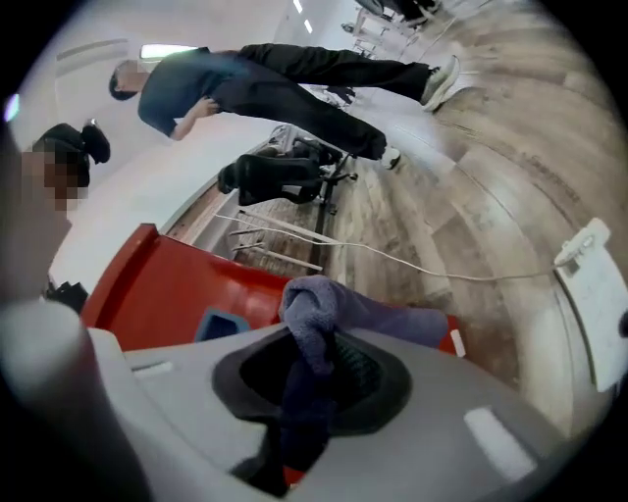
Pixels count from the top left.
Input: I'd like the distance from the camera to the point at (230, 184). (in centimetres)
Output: That's 99.3 cm.
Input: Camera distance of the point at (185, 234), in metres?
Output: 1.108 m.
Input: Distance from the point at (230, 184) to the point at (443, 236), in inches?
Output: Around 50.7 in.
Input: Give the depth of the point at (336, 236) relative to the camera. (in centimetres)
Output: 121.6 cm or so.
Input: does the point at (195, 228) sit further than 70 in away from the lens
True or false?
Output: false
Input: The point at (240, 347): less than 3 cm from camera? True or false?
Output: false
